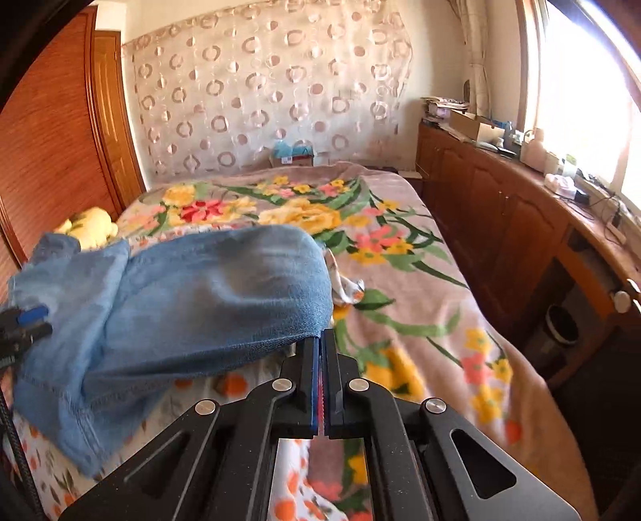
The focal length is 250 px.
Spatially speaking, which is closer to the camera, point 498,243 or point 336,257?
point 336,257

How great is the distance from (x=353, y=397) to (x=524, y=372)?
50.8 cm

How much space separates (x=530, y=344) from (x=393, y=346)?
79.9 cm

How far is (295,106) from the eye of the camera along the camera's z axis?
1.584 metres

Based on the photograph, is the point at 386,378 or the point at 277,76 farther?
the point at 277,76

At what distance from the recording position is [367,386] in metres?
0.077

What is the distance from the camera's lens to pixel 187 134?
1.640 meters

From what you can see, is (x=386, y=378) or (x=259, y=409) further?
(x=386, y=378)

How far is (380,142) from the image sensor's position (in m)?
1.697

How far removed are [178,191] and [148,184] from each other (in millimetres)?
1214

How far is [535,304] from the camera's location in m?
0.728

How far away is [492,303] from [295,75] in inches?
75.61

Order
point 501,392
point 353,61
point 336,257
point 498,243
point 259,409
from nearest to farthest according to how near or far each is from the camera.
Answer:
1. point 259,409
2. point 501,392
3. point 336,257
4. point 498,243
5. point 353,61

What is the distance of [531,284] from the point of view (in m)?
0.759

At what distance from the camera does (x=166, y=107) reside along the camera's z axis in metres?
1.450

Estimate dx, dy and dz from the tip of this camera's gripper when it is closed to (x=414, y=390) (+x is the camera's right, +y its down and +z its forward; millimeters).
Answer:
(163, 163, 253)

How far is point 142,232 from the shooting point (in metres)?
0.845

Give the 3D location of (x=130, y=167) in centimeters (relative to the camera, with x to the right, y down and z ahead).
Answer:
(-163.2, -92.4, 160.8)

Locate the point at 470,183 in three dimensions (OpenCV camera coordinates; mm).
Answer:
(827, -490, 1133)

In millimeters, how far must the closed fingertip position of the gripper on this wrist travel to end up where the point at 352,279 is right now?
509

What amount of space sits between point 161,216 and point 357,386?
1157 mm

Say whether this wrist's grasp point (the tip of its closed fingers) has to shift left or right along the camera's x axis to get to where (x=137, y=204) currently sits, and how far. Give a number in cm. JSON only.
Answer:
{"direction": "left", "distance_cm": 94.0}

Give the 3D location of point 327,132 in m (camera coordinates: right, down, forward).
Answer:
(0.073, -1.055, 1.699)

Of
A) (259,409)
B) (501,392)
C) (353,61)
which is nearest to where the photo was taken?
(259,409)

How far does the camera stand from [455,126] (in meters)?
1.216

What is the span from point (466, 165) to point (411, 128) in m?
0.693

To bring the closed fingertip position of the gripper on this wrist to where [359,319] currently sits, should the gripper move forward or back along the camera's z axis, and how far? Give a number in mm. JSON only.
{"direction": "forward", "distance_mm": 396}
